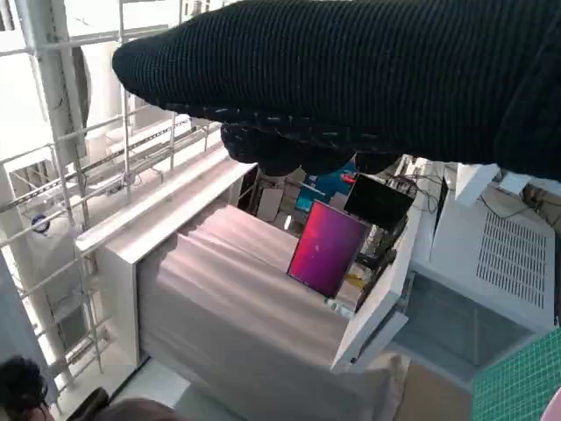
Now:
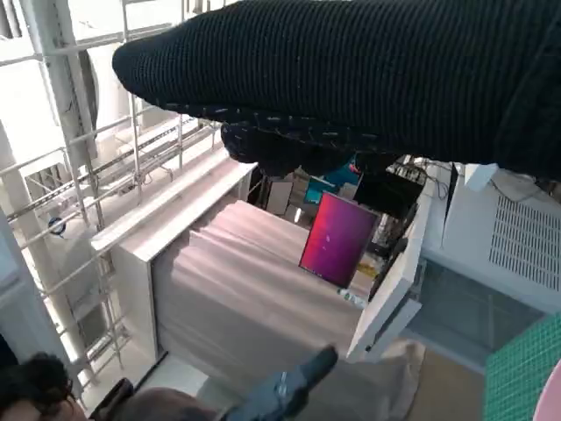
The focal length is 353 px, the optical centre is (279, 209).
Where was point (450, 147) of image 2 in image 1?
on the gripper
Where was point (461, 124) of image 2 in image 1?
on the gripper
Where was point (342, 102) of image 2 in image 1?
on the gripper
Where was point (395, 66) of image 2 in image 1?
on the gripper
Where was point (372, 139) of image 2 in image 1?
on the gripper
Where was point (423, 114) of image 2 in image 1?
on the gripper
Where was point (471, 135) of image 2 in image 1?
on the gripper
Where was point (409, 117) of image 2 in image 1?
on the gripper
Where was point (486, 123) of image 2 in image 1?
on the gripper
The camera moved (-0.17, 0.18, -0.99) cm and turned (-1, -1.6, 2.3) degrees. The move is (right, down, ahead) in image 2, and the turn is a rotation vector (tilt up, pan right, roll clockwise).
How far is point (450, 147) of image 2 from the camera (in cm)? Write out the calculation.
In image 1: it moves with the camera, so can't triangulate
Estimated depth ≈ 6.5 cm
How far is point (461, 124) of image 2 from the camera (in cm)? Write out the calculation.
In image 1: it moves with the camera, so can't triangulate
Estimated depth ≈ 6.2 cm
